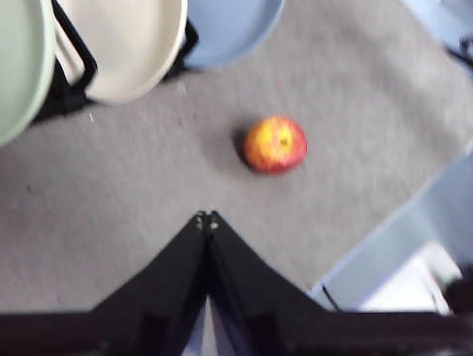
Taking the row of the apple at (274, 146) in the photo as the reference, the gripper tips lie below it.
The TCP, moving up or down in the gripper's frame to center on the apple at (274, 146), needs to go 119 millimeters down.
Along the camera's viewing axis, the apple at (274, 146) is 515 millimeters out.
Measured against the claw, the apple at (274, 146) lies right.
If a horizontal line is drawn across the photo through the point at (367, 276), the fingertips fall above it.
